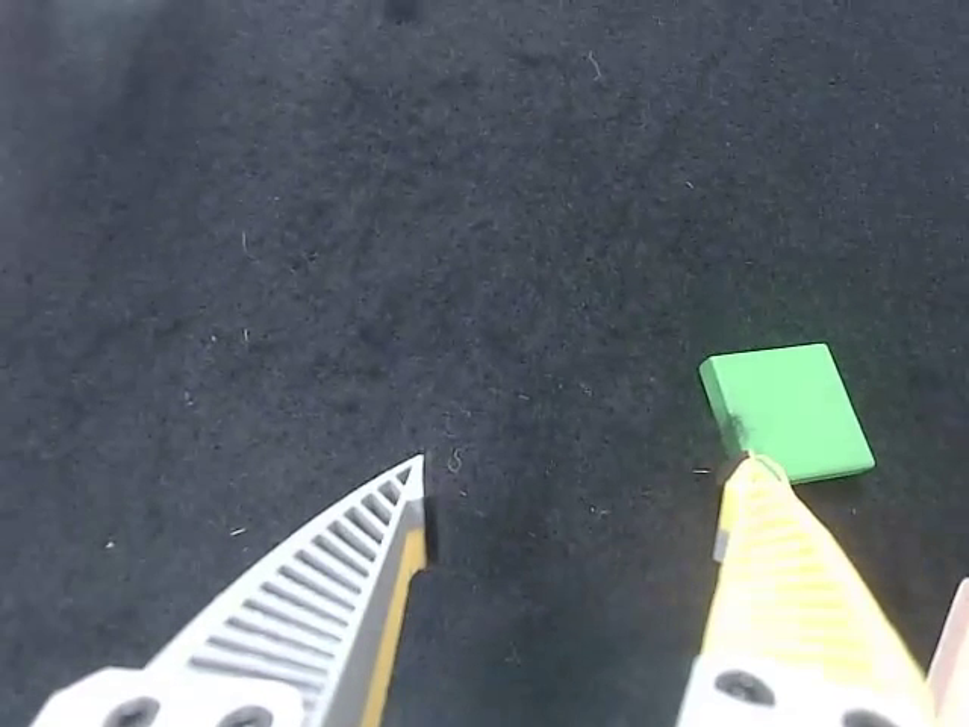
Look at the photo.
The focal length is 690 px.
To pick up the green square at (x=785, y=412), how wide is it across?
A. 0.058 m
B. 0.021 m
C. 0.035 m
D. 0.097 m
C. 0.035 m
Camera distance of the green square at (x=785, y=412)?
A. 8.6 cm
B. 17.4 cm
B. 17.4 cm
